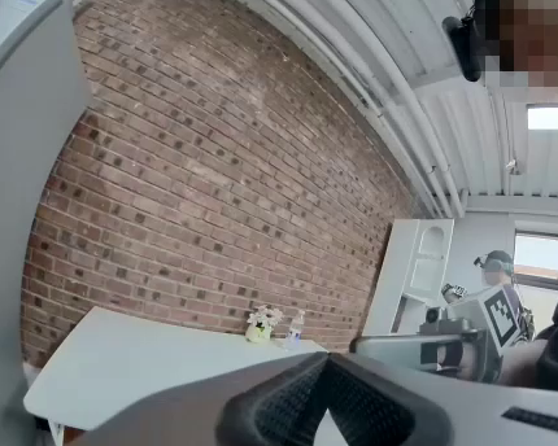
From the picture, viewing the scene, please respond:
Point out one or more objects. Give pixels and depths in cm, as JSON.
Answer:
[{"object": "small flower pot", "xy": [260, 322], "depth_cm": 89.5}, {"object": "bottle", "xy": [296, 324], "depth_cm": 91.9}]

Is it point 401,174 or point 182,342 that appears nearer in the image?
point 182,342

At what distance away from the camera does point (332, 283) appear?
4.230ft

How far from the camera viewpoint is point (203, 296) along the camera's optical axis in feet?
2.89

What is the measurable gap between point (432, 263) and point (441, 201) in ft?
3.88

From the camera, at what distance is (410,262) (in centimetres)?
130.2

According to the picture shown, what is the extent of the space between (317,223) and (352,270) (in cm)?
51.1

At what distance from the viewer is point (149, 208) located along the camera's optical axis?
0.80m

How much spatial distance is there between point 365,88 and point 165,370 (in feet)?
6.34

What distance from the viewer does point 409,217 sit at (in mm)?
1895

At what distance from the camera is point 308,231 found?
1187 millimetres

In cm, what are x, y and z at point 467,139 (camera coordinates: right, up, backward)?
(182.7, 97.3, -139.1)

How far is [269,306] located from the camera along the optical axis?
1.04m

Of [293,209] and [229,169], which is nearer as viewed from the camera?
[229,169]

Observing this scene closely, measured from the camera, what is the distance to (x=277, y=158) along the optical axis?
42.92 inches

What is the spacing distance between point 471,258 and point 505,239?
54.0 centimetres

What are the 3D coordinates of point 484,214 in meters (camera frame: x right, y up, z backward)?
(2.725, 0.254, -1.775)

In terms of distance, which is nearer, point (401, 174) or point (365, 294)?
point (365, 294)
